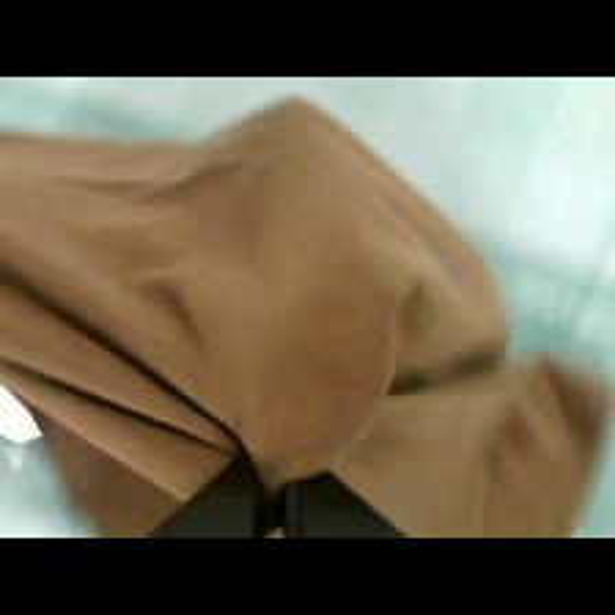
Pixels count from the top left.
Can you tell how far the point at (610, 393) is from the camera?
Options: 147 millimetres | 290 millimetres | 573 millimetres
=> 290 millimetres
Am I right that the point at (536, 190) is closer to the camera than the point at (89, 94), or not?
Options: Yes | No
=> Yes
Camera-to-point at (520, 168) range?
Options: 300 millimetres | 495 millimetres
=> 300 millimetres
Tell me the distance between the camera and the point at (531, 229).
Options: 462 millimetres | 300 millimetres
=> 300 millimetres
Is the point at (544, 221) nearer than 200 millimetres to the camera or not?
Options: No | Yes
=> No
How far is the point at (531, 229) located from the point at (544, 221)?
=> 7 millimetres
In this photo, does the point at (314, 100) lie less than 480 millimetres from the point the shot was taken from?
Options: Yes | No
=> Yes
